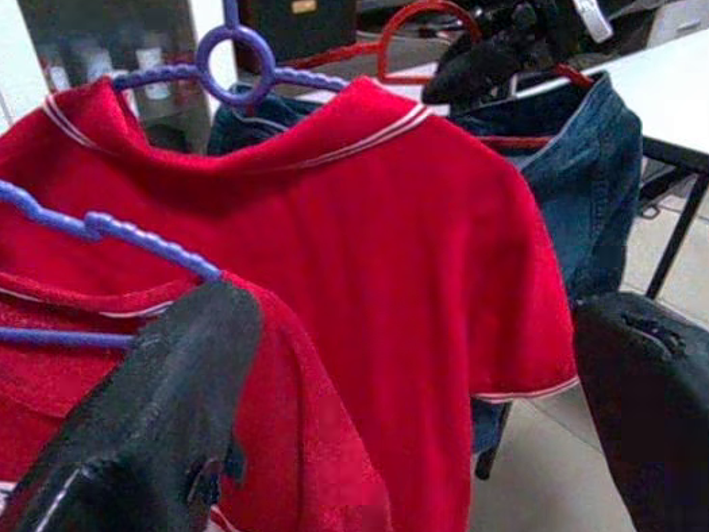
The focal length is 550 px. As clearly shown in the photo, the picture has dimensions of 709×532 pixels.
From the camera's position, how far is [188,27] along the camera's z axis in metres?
0.936

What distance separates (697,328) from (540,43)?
0.338 metres

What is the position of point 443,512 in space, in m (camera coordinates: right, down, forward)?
(0.082, 0.228, 0.506)

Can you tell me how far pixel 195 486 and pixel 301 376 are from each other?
163mm

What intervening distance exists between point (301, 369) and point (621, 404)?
0.540ft

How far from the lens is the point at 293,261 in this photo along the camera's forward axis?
34.7 cm

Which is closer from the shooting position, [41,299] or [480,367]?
[41,299]

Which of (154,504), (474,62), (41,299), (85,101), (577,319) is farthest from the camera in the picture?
(474,62)

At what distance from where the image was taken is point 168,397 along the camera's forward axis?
66 millimetres

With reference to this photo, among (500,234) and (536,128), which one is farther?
(536,128)

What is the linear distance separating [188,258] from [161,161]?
0.101m

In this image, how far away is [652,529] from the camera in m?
0.073

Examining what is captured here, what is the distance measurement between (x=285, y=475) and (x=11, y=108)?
766 millimetres

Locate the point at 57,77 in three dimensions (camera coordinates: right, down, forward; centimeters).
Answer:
(-45.4, -28.8, 84.9)

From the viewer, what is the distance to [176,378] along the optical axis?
6.9 centimetres

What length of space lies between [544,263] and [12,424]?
12.24 inches

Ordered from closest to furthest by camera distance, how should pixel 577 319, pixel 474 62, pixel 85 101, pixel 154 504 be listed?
pixel 154 504 → pixel 577 319 → pixel 85 101 → pixel 474 62

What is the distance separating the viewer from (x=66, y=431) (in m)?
0.062

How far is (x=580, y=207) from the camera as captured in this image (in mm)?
445

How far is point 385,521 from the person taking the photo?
0.301 metres

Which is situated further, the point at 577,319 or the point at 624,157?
the point at 624,157

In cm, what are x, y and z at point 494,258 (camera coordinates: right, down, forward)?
(9.1, -0.5, 35.6)

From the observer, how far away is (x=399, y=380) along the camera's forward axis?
0.414 metres
